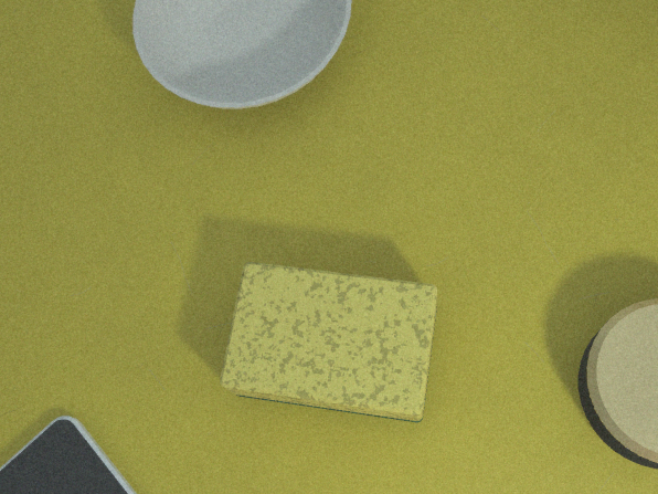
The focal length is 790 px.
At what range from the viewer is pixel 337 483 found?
426 millimetres

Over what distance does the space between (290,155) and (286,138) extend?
12 mm

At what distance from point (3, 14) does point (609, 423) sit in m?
0.475

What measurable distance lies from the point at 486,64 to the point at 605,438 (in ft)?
0.782

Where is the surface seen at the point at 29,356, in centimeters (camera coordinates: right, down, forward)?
(-17.8, 6.5, 47.2)

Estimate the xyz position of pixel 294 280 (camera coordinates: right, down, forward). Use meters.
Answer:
(-0.019, 0.018, 0.428)

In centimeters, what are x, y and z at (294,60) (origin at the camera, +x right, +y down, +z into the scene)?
(-2.2, -12.1, 51.0)

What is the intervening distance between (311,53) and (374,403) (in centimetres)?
23.2

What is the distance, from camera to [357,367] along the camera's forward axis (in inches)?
16.05

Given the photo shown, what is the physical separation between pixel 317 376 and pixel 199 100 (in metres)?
0.182

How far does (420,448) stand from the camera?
16.77 inches

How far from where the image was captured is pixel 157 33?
0.509 m

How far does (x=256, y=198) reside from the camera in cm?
48.6

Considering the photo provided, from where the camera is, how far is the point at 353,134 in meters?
0.492

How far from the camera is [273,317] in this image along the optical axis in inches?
16.62

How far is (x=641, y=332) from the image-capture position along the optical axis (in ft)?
1.301

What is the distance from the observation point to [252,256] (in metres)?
0.474
